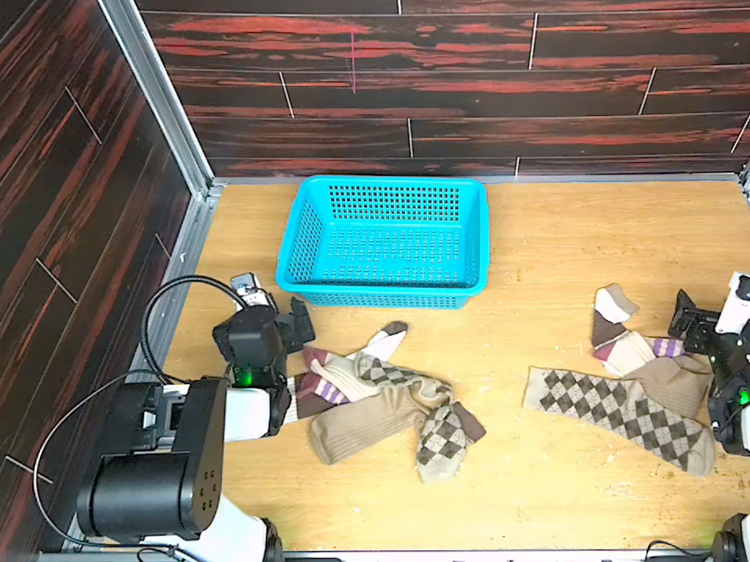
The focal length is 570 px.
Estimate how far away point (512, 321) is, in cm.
102.8
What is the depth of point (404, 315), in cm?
101.8
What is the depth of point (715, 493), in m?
0.833
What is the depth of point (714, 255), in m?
1.099
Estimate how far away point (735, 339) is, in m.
0.733
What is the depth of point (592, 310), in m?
1.022
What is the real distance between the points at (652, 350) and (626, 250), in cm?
23.9
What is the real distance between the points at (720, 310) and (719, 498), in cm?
27.3
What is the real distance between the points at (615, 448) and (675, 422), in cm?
10.2
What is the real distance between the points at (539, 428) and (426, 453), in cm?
18.0
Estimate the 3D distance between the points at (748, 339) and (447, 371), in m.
0.448
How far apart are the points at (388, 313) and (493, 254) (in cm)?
23.6
